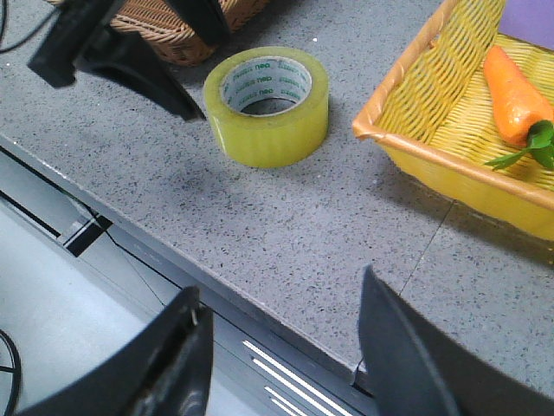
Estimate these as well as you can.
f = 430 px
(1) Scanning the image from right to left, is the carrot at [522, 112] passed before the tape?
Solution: yes
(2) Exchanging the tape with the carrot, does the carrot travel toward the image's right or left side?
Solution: left
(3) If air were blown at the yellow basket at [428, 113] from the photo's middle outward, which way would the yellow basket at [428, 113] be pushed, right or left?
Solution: right
